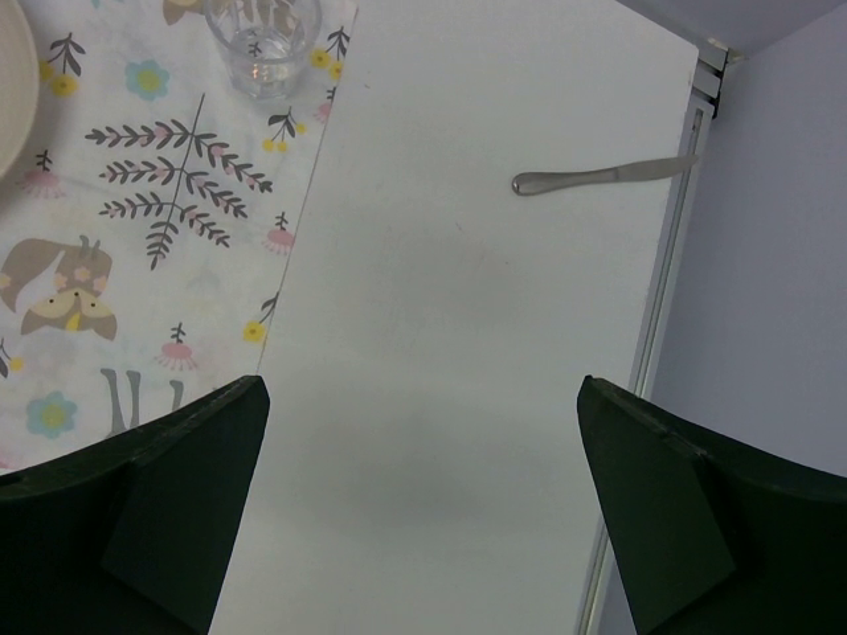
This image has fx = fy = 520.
**Which way must the camera pan, left or right, for the cloth seen at (154,191) to arrive at the middle of the frame?**
Left.

**With col = int(2 * x / width), which index would the plate seen at (21,82) get, column 0 or column 1?**
Column 0.

